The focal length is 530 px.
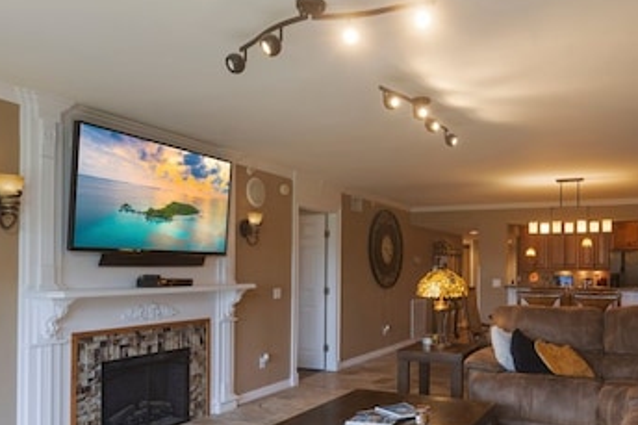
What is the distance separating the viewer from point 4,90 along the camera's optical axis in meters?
3.69

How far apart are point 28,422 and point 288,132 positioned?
2.66 meters

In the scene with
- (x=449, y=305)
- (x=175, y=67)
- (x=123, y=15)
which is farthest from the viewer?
(x=449, y=305)

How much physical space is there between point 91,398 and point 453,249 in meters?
7.98

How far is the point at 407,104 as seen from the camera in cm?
354

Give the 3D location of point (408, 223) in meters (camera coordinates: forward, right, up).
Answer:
(8.77, 1.54, -0.20)

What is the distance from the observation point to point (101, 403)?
159 inches

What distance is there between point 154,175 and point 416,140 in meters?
2.04

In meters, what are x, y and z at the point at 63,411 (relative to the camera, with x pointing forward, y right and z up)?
(3.81, -1.68, -1.36)

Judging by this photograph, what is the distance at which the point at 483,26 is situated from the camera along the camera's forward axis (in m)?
2.39

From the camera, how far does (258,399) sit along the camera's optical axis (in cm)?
539

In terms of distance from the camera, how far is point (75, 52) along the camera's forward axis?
307 cm

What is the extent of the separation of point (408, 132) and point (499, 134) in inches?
28.6

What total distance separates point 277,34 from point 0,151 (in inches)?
81.8

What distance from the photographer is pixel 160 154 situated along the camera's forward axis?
433 centimetres

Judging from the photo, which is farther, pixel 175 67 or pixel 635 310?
pixel 635 310

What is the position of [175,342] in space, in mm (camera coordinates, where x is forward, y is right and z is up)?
(4654, -1169, -1110)

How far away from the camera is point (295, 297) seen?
6145mm

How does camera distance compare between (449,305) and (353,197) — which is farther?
(353,197)

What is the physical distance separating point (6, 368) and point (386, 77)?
2.93m

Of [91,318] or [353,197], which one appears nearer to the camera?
[91,318]

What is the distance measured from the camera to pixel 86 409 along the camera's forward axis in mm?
3935

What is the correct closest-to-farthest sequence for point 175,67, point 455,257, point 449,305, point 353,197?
point 175,67
point 449,305
point 353,197
point 455,257
